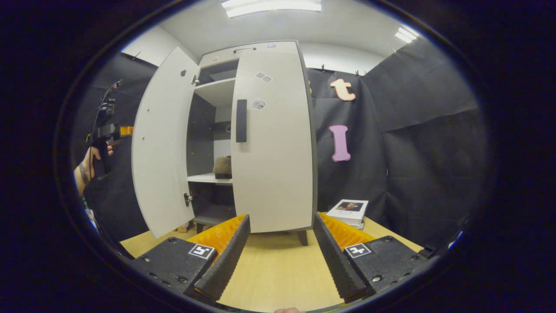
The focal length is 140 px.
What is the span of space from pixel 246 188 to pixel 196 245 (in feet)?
1.150

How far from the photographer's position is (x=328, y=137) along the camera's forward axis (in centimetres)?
94.2

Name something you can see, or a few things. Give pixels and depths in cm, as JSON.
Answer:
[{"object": "cabinet", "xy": [243, 143], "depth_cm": 41.6}]

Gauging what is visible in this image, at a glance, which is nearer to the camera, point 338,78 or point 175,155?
point 175,155

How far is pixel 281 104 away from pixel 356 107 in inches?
33.24

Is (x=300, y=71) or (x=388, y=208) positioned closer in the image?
(x=300, y=71)

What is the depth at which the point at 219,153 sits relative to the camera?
29.49 inches

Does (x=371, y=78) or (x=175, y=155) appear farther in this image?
(x=371, y=78)

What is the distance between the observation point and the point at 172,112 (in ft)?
1.217

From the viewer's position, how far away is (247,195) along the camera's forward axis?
41.1 cm

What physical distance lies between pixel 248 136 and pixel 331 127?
2.391ft

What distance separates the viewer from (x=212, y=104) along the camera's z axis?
27.19 inches

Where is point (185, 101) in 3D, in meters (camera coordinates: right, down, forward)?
(-0.395, -0.276, 0.438)

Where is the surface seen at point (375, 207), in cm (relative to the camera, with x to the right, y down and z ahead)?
(78.4, 43.8, 87.8)

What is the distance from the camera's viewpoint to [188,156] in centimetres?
50.0

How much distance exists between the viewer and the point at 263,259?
34.8 cm

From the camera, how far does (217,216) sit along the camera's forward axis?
47.8 cm

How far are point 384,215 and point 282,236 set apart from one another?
3.102 feet
